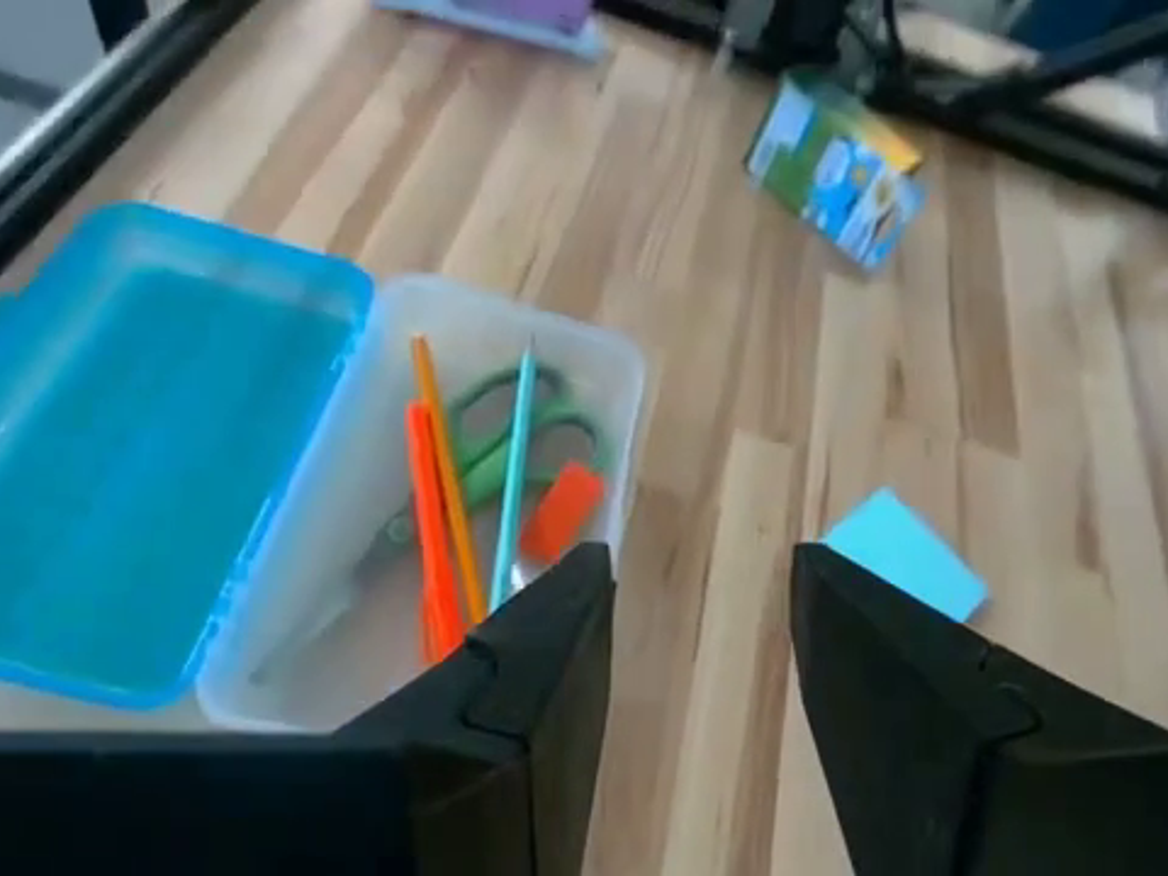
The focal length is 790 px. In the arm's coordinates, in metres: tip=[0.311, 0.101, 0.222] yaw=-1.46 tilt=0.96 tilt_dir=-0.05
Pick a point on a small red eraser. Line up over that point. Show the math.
Small red eraser: at (565, 514)
Going straight down, the gripper lands at: (533, 829)
Gap right in the picture ~ 0.003 m
Gap up in the picture ~ 0.127 m
Picture right, in the arm's axes = (cos(yaw), sin(yaw)) = (cos(-1.46), sin(-1.46)) = (0.111, -0.994)
Picture up, in the arm's axes = (-sin(yaw), cos(yaw)) = (0.994, 0.111)
Move = gap right * picture right + gap up * picture up = 0.003 * (0.111, -0.994) + 0.127 * (0.994, 0.111) = (0.127, 0.011) m
Goal = tip + move = (0.311, 0.101) + (0.127, 0.011) = (0.438, 0.112) m
Distance to move = sqrt(0.127**2 + 0.011**2) = 0.127 m
Lined up before the move (within 0.02 m)? 0.127 >= 0.02, so no
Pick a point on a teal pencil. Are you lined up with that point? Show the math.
Teal pencil: at (509, 487)
Going straight down, the gripper lands at: (533, 829)
Gap right in the picture ~ -0.023 m
Gap up in the picture ~ 0.134 m
Picture right, in the arm's axes = (cos(yaw), sin(yaw)) = (cos(-1.46), sin(-1.46)) = (0.111, -0.994)
Picture up, in the arm's axes = (-sin(yaw), cos(yaw)) = (0.994, 0.111)
Move = gap right * picture right + gap up * picture up = -0.023 * (0.111, -0.994) + 0.134 * (0.994, 0.111) = (0.131, 0.038) m
Goal = tip + move = (0.311, 0.101) + (0.131, 0.038) = (0.442, 0.139) m
Distance to move = sqrt(0.131**2 + 0.038**2) = 0.136 m
Lined up (within 0.02 m)? 0.136 >= 0.02, so no
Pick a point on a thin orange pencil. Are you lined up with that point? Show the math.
Thin orange pencil: at (429, 397)
Going straight down, the gripper lands at: (533, 829)
Gap right in the picture ~ -0.063 m
Gap up in the picture ~ 0.170 m
Picture right, in the arm's axes = (cos(yaw), sin(yaw)) = (cos(-1.46), sin(-1.46)) = (0.111, -0.994)
Picture up, in the arm's axes = (-sin(yaw), cos(yaw)) = (0.994, 0.111)
Move = gap right * picture right + gap up * picture up = -0.063 * (0.111, -0.994) + 0.170 * (0.994, 0.111) = (0.162, 0.081) m
Goal = tip + move = (0.311, 0.101) + (0.162, 0.081) = (0.473, 0.182) m
Distance to move = sqrt(0.162**2 + 0.081**2) = 0.181 m
Lined up (within 0.02 m)? 0.181 >= 0.02, so no
